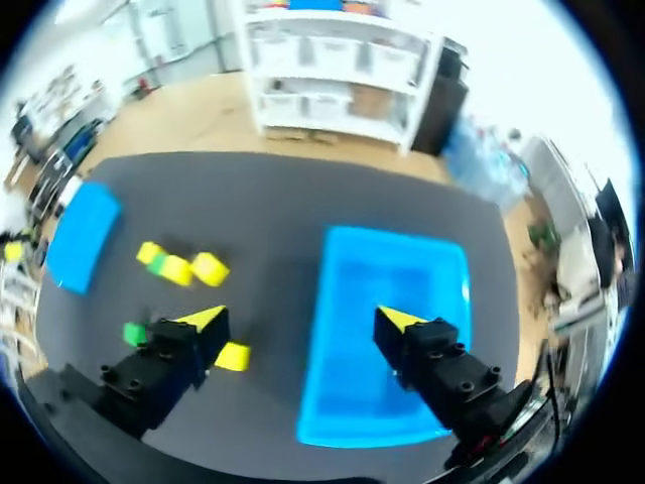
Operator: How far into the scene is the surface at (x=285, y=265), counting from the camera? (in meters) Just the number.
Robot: 0.282
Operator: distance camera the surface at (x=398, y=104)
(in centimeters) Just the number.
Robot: 134.4
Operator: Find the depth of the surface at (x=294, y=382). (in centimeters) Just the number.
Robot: 21.0
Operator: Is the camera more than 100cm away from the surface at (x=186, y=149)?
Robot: yes
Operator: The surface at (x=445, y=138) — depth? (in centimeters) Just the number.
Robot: 123.7
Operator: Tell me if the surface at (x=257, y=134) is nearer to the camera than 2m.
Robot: yes
